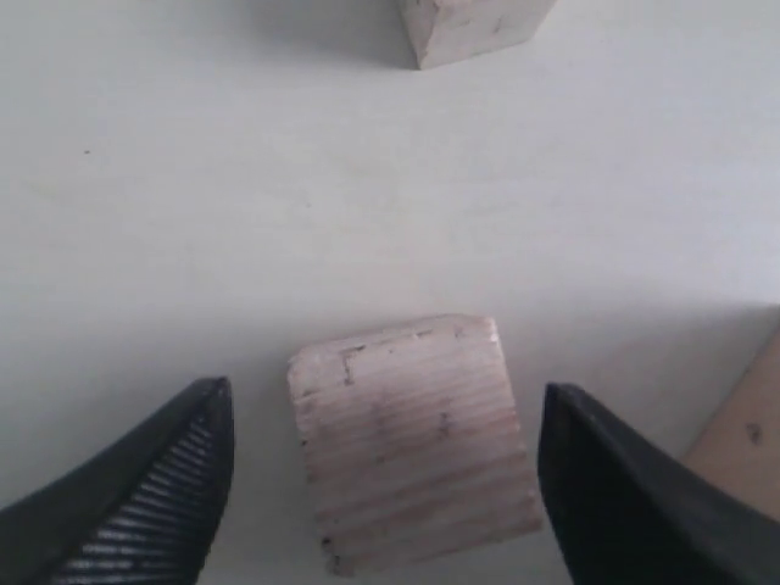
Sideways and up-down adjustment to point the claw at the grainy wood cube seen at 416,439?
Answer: 5 millimeters right; 14 millimeters down.
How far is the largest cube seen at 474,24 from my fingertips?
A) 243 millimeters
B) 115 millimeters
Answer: B
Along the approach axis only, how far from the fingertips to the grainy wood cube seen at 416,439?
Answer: 14 millimeters.
